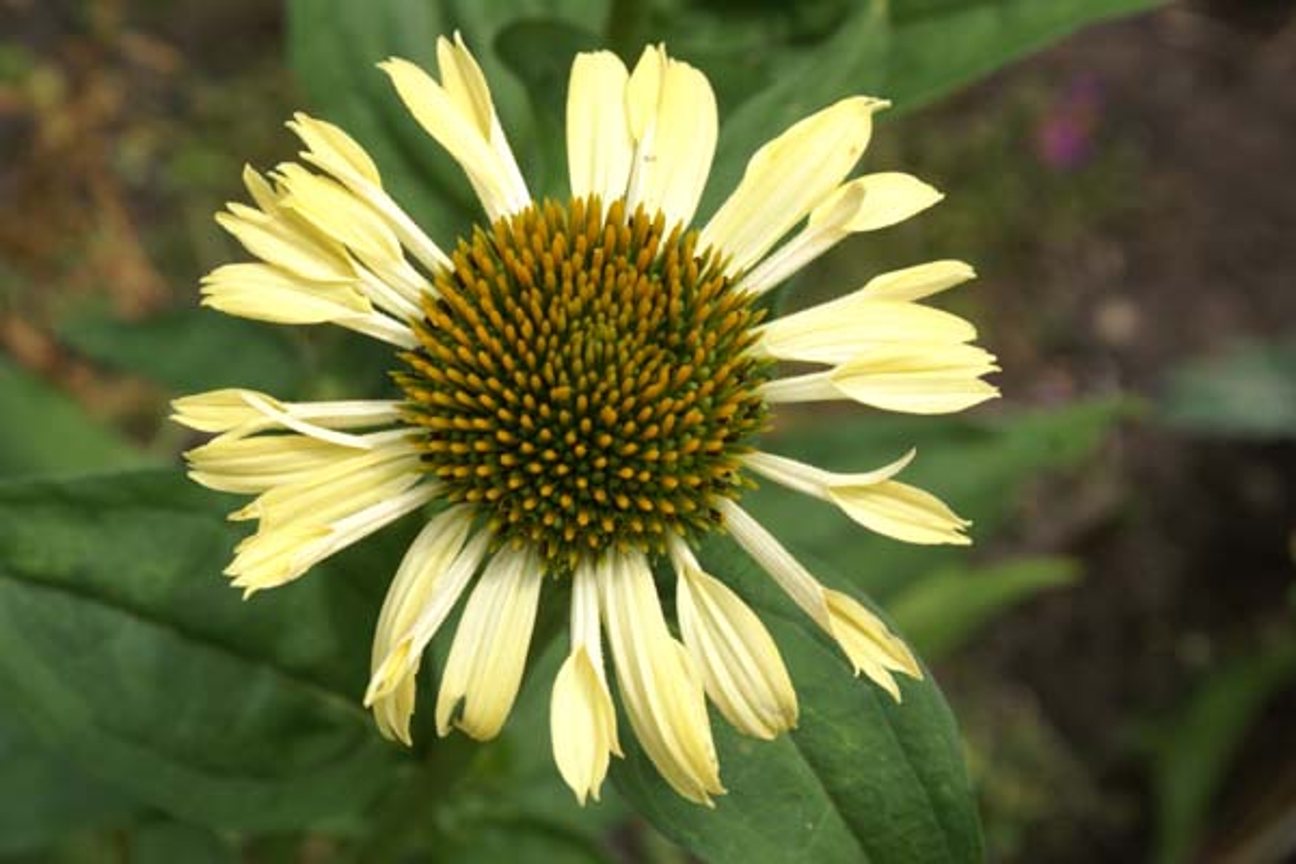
depth check: the purple flower in background seen at (x=1070, y=126) beyond the narrow petal seen at (x=657, y=681)? Return a boolean.
Answer:
true
Report the depth difference of the green leaf seen at (x=938, y=465) with respect to the surface at (x=577, y=588).
Answer:
91 millimeters
how much behind the surface at (x=275, y=234) is the surface at (x=450, y=214)
Answer:
50 millimeters
